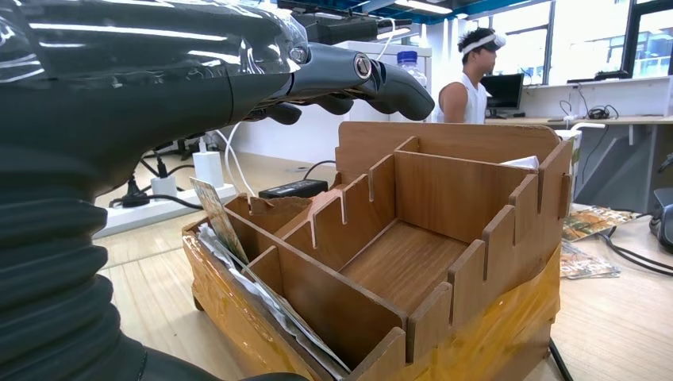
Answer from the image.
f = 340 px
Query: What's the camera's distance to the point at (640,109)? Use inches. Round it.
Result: Approx. 66 inches
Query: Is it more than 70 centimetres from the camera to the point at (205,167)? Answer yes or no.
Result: No
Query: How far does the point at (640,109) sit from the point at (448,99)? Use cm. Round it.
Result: Approx. 96 centimetres
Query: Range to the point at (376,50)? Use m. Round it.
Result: Approx. 0.51 metres
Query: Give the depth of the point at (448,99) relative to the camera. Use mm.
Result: Approx. 1678 millimetres
